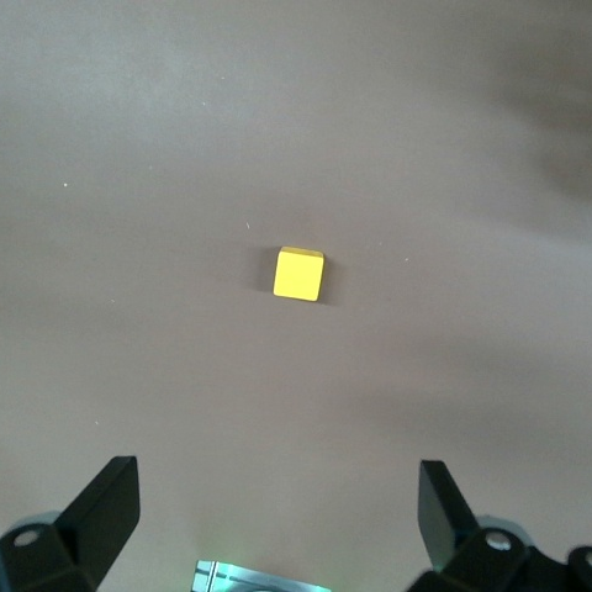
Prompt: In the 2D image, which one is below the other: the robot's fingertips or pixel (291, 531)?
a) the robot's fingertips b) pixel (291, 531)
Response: b) pixel (291, 531)

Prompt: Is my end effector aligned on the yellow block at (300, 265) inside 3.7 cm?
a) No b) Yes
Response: a) No

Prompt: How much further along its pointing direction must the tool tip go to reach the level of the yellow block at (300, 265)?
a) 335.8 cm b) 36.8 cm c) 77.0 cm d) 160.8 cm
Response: b) 36.8 cm

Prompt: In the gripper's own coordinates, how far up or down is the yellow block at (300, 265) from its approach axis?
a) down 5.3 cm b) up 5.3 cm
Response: b) up 5.3 cm

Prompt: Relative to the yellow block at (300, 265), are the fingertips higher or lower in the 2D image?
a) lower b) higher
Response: a) lower

